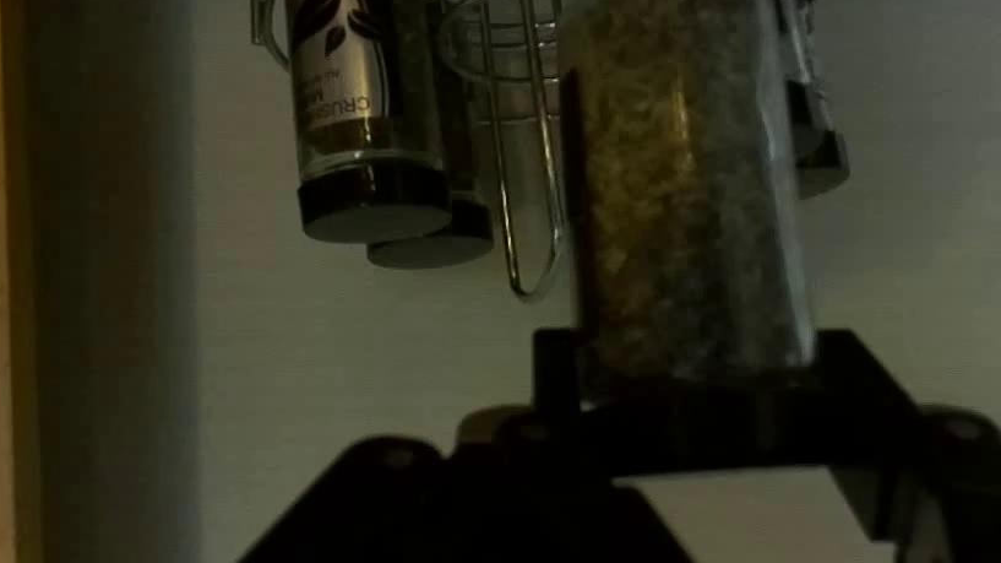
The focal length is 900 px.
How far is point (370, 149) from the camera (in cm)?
25.4
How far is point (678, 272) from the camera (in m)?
0.150
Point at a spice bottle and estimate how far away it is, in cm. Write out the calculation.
Position in the image: (375, 187)
Endpoints: (292, 90), (432, 73)
Size in pixels = sqrt((432 - 292)^2 + (90 - 73)^2) = 141 px
True size: about 4.1 cm
Distance from the camera = focal length * true size / size in pixels = 900 * 4.1 / 141 = 26.2 cm
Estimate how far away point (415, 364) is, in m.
0.351
